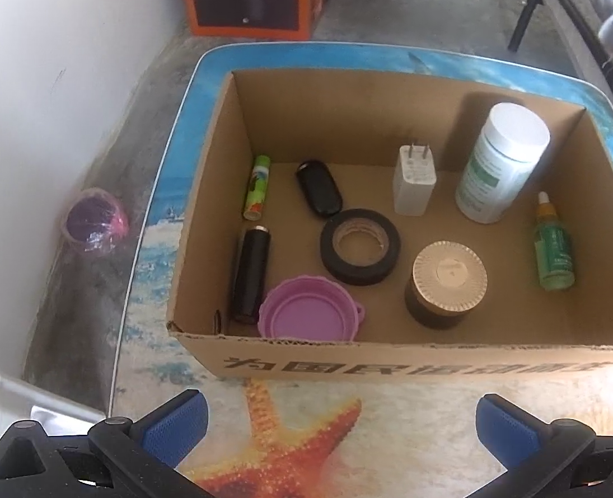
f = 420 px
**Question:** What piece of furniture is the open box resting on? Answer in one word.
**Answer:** Table

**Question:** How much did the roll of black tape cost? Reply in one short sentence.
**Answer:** I can't tell its price from the photo.

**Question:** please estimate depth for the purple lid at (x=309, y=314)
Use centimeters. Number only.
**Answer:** 31.3

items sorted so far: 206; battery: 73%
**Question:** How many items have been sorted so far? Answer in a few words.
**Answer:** 206 items

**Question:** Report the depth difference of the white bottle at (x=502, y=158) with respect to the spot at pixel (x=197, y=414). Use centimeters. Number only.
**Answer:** 16.2

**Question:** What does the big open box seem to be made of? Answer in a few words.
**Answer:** Brown corrugated cardboard

